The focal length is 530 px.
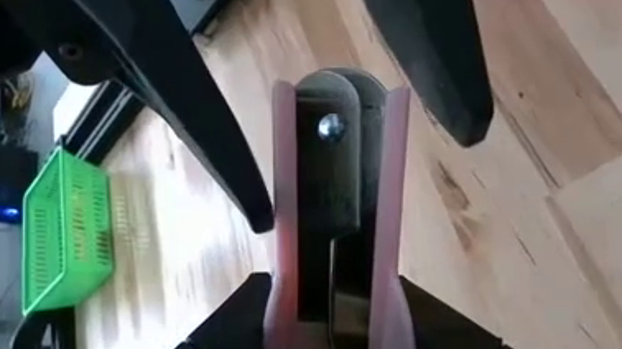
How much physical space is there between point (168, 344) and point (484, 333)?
0.396 metres

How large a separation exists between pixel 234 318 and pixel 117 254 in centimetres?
48.7

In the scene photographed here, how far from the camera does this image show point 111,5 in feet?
0.297

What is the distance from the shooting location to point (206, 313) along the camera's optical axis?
1.318ft

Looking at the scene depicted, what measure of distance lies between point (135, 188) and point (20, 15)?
0.436 metres

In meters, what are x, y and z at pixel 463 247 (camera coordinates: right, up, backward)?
(0.074, -0.036, -0.263)

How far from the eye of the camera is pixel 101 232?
1.738 feet

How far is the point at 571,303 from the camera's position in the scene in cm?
22.2

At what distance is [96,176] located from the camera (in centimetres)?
56.4

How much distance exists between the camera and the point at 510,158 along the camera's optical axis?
0.257 meters

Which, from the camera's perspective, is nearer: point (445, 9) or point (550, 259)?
point (445, 9)

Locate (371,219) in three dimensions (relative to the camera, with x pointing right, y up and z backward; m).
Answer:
(0.010, -0.007, -0.086)

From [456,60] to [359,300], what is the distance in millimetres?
42

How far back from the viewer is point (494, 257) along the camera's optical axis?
0.823 feet

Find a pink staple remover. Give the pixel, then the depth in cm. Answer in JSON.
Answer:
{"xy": [333, 229], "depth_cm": 8.6}

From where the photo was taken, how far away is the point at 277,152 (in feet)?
0.279

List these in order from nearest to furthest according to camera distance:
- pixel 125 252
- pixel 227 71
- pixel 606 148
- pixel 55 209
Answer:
1. pixel 606 148
2. pixel 227 71
3. pixel 125 252
4. pixel 55 209

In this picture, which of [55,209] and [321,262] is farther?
[55,209]
